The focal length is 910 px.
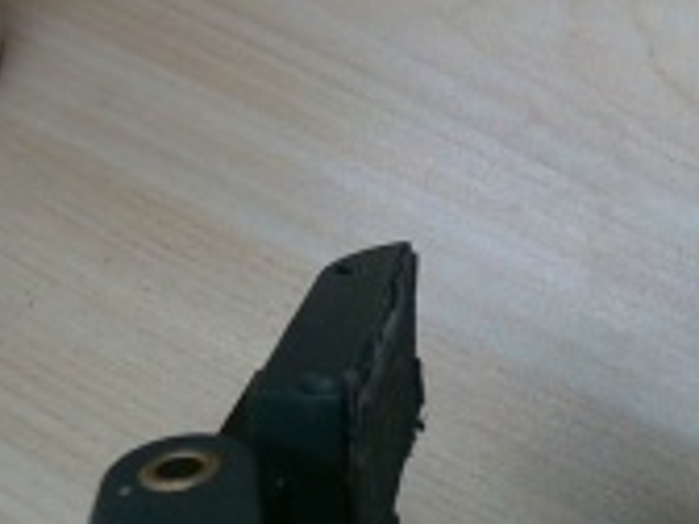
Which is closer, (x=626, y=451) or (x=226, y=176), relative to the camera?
(x=626, y=451)

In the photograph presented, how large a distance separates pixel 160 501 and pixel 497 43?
11.2 cm

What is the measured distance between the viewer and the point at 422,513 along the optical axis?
0.417ft

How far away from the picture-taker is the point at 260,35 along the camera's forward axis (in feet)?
0.547

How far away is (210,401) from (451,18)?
77mm

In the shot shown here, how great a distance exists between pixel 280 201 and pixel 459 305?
35 mm

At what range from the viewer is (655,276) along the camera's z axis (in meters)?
0.134

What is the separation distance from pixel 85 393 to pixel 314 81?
0.206 ft

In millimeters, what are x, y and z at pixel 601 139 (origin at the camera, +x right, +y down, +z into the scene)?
(41, -20, 145)

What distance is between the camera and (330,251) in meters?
0.147

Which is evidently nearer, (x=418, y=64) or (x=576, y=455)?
(x=576, y=455)

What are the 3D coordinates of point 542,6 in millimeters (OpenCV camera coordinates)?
(34, -46, 158)

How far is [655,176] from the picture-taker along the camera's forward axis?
14.0 cm

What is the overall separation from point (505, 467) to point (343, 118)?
0.065 metres

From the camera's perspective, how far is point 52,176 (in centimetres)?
16.3

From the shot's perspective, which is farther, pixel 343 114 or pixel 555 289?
pixel 343 114

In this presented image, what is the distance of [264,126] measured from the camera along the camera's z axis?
0.520ft

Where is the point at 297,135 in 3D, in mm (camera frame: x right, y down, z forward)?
(-8, -21, 157)

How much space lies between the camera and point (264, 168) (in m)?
0.155

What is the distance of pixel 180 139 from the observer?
0.161m

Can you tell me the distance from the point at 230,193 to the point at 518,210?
0.047 metres
